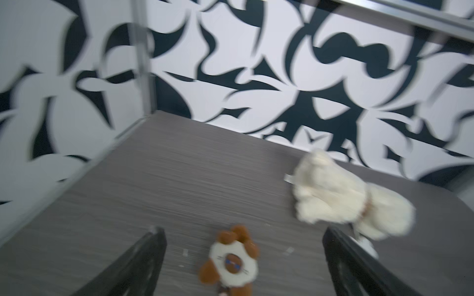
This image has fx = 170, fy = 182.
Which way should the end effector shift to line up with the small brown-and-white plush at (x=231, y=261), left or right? The side of the gripper that the small brown-and-white plush at (x=231, y=261) is on is the left.
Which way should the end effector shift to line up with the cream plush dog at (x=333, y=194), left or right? The side of the gripper that the cream plush dog at (x=333, y=194) is on is the right.
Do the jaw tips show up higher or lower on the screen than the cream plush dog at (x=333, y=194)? The jaw tips are lower in the photo.
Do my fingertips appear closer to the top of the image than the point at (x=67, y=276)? Yes.
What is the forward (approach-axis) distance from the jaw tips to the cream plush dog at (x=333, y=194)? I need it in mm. To be level with the cream plush dog at (x=333, y=194), the gripper must still advance 199 millimetres.
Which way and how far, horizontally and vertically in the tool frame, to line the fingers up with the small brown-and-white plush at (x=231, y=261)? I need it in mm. Aligning the claw with the small brown-and-white plush at (x=231, y=261) in the end effector's frame takes 14 millimetres to the left and 168 millimetres down.
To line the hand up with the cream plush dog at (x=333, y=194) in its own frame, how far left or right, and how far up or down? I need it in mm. The sideways and vertical offset from the gripper's axis to the cream plush dog at (x=333, y=194) is 191 millimetres to the right and 160 millimetres down.
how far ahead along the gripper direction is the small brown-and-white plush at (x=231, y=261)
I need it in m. For the fingertips to be even with the small brown-and-white plush at (x=231, y=261), the arm must advance 0.080 metres.
